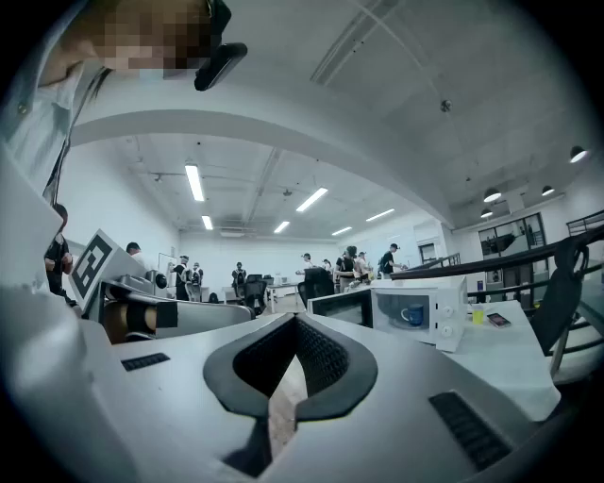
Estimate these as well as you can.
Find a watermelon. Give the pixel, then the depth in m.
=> I don't see a watermelon.
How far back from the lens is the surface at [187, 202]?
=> 3.69 meters
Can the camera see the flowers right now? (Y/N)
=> N
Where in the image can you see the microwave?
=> [419, 310]
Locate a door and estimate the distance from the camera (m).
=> [339, 307], 0.60 meters
